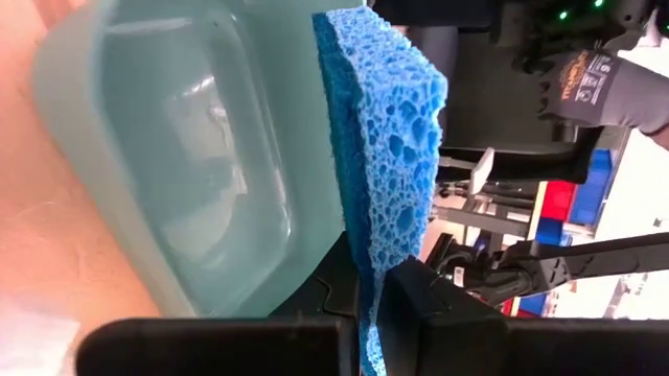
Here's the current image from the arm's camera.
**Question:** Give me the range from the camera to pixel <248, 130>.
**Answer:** The camera is 6.4 inches from pixel <248, 130>.

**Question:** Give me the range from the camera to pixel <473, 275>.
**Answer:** The camera is 19.6 inches from pixel <473, 275>.

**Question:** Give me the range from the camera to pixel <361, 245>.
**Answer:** The camera is 3.0 inches from pixel <361, 245>.

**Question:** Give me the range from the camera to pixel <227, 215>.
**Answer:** The camera is 6.3 inches from pixel <227, 215>.

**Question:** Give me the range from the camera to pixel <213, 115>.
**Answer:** The camera is 5.7 inches from pixel <213, 115>.

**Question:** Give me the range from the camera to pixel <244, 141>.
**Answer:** The camera is 6.3 inches from pixel <244, 141>.

